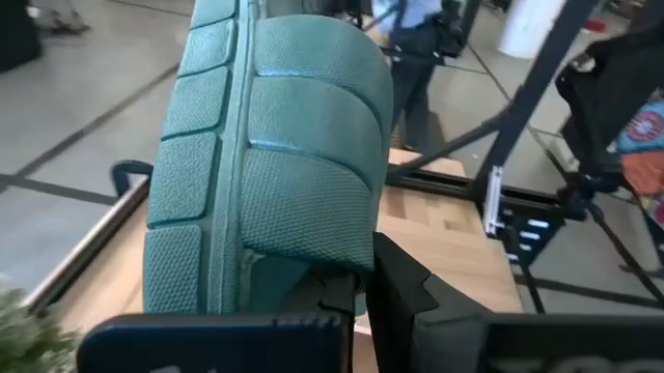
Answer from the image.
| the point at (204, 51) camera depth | 10.1 cm |
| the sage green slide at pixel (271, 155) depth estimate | 8.5 cm |
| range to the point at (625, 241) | 241.0 cm |
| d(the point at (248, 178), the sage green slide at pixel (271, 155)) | 0.8 cm |
